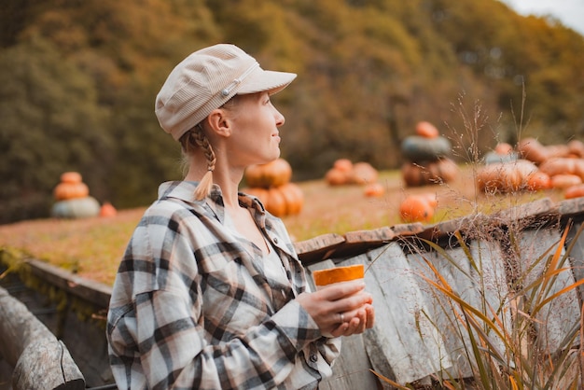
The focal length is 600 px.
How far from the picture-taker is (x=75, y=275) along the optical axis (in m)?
4.21

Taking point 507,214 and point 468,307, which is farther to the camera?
point 507,214

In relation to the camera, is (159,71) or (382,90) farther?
(382,90)

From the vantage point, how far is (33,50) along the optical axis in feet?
50.0

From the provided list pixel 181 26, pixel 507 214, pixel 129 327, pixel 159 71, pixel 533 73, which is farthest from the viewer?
pixel 533 73

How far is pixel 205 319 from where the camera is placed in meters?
1.60

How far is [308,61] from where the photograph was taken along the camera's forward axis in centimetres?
2355

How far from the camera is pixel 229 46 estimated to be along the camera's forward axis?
1765 mm

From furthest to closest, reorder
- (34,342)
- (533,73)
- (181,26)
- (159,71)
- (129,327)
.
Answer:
(533,73)
(181,26)
(159,71)
(34,342)
(129,327)

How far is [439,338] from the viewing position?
2.44 metres

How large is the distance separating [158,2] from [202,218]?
20.3 meters

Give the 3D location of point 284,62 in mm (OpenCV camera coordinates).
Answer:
(-276, -4626, 20906)

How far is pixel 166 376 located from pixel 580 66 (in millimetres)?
29193

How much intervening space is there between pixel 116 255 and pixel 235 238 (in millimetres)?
3506

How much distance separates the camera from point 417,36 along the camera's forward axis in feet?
96.9

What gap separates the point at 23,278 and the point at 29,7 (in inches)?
500

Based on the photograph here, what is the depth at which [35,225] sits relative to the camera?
9.72 metres

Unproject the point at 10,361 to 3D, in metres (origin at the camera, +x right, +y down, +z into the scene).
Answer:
(-1.78, 1.05, 3.80)

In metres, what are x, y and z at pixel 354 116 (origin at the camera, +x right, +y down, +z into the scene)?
(2.23, -2.83, 21.58)

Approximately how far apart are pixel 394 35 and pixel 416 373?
25.5m

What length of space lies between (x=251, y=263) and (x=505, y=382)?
91 cm

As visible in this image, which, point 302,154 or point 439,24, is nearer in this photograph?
point 302,154

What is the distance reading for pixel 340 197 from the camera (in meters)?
9.35
